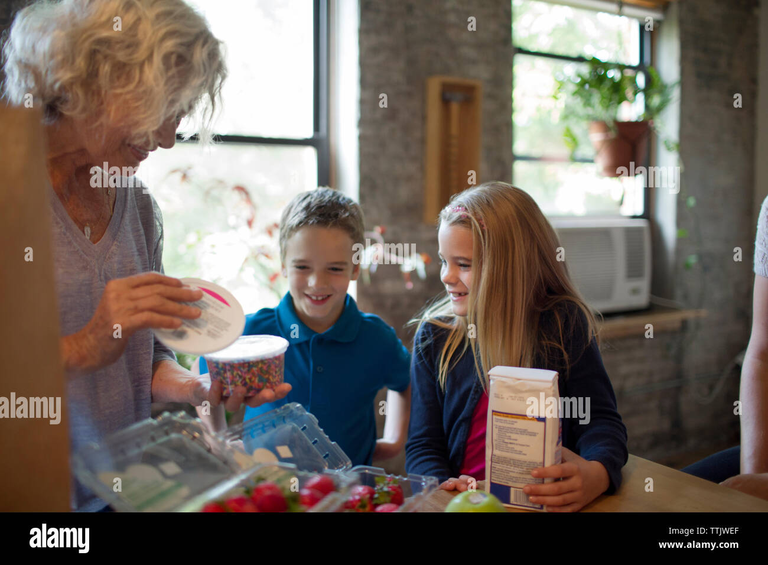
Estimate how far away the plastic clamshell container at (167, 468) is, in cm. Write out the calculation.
Edge pixels: (95, 494), (220, 438)
Actual span ≈ 18.7 cm
Span in the image = √((220 − 95)² + (494 − 438)²) = 137 px
Focal length ≈ 610 px
Depth = focal length × actual span ÷ span in the image = 610 × 18.7 ÷ 137 = 83.3 cm
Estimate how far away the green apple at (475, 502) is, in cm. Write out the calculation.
Edge pixels: (445, 508), (505, 508)
Actual span ≈ 8.3 cm
Span in the image = 505 − 445 = 60 px
Depth = focal length × actual span ÷ span in the image = 610 × 8.3 ÷ 60 = 84.4 cm
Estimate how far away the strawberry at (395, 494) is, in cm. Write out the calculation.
Edge pixels: (398, 484), (398, 506)
Actual span ≈ 3.2 cm
Span in the image = 506 − 484 = 22 px
Depth = focal length × actual span ÷ span in the image = 610 × 3.2 ÷ 22 = 88.7 cm
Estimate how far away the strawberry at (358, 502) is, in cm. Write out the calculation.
Edge pixels: (343, 506), (373, 506)
Actual span ≈ 4.2 cm
Span in the image = 373 − 343 = 30 px
Depth = focal length × actual span ÷ span in the image = 610 × 4.2 ÷ 30 = 85.4 cm
